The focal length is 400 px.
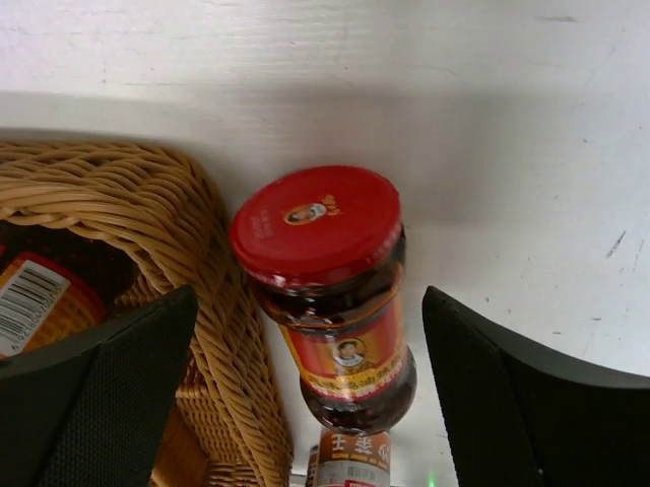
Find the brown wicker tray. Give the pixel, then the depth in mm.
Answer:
(122, 194), 140 mm

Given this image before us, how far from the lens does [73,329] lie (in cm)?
16.1

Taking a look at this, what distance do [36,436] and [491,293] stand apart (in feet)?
0.668

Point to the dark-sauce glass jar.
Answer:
[330,304]

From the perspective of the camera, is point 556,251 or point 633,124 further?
point 556,251

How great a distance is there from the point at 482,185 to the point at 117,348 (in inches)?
5.88

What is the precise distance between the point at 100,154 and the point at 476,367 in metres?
0.162

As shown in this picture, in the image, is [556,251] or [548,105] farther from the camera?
[556,251]

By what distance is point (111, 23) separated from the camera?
0.144 meters

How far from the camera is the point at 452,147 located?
0.161 metres

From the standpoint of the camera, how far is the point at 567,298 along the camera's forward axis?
8.31 inches

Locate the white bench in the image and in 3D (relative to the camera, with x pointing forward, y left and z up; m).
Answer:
(509, 101), at (0.146, -0.068, 0.055)

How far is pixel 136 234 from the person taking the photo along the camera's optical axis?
5.17 inches

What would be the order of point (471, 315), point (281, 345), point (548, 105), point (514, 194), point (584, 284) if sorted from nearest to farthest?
point (471, 315) < point (548, 105) < point (514, 194) < point (584, 284) < point (281, 345)

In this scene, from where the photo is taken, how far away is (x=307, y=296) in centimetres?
14.0

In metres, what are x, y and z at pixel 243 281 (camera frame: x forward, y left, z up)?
(0.210, 0.043, -0.017)

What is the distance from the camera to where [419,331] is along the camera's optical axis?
0.245 metres

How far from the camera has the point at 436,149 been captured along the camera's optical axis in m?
0.162

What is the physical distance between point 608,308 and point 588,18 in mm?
154

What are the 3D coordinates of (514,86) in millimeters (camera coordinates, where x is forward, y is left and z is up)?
(142, -68, 59)

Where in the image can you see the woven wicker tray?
[152, 194]
